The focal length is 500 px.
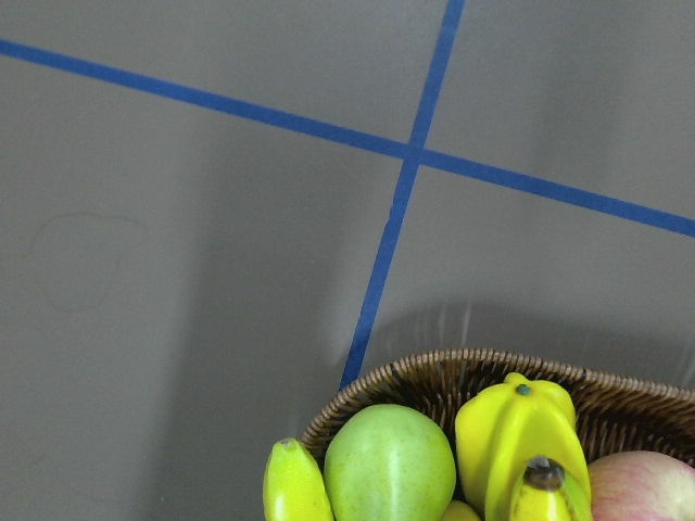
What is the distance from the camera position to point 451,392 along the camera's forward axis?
26.5 centimetres

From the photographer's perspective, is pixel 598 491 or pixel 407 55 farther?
pixel 407 55

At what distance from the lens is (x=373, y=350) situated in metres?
0.309

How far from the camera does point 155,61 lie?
0.299 metres

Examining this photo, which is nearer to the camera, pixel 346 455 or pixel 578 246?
pixel 346 455

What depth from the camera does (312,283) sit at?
0.310m

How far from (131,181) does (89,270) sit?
63 mm

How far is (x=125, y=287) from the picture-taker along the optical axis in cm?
31.8

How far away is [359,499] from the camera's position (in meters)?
0.213

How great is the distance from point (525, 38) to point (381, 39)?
0.080 metres

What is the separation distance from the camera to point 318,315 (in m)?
0.312

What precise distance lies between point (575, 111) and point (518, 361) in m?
0.146

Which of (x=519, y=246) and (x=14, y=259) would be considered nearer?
(x=519, y=246)

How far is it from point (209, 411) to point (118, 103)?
0.201 metres

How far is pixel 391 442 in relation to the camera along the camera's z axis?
0.735 feet

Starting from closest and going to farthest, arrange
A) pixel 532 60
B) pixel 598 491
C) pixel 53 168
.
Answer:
pixel 598 491, pixel 532 60, pixel 53 168

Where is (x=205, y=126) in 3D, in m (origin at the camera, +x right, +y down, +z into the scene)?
(-0.086, -0.080, 0.302)

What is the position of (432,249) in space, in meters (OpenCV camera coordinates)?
(0.051, -0.006, 0.302)

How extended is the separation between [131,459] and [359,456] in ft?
0.617

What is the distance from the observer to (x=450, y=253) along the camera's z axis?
0.990 feet

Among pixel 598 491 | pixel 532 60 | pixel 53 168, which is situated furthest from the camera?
pixel 53 168

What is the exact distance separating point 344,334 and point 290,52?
0.171 m

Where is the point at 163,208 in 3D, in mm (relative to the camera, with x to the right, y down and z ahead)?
(-116, -31, 314)
